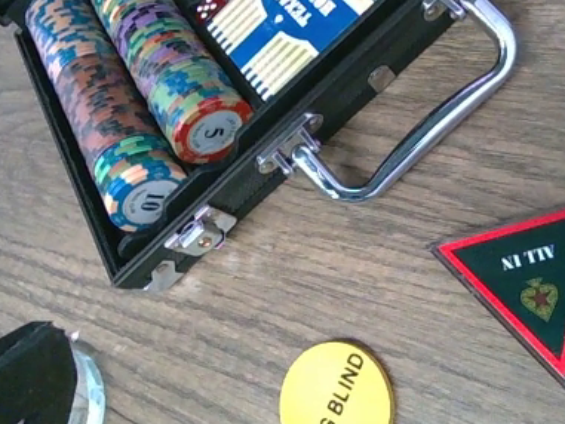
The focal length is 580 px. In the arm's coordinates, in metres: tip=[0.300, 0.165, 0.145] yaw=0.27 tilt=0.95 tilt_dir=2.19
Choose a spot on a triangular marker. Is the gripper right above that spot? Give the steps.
Triangular marker: pixel (528, 267)
Going straight down, the gripper lands at: (499, 387)
Error right in the picture ≈ 0.017 m
Error up in the picture ≈ 0.039 m
Picture right, in the arm's axes = (cos(yaw), sin(yaw)) = (cos(0.27), sin(0.27)) = (0.964, 0.267)
Picture up, in the arm's axes = (-sin(yaw), cos(yaw)) = (-0.267, 0.964)
Move = error right · picture right + error up · picture up = 0.017 · (0.964, 0.267) + 0.039 · (-0.267, 0.964) = (0.006, 0.042) m
Goal = tip + move = (0.300, 0.165) + (0.006, 0.042) = (0.306, 0.207) m
Length of the move = √(0.006² + 0.042²) = 0.042 m
Lined up (within 0.02 m)? 0.042 ≥ 0.02, so no
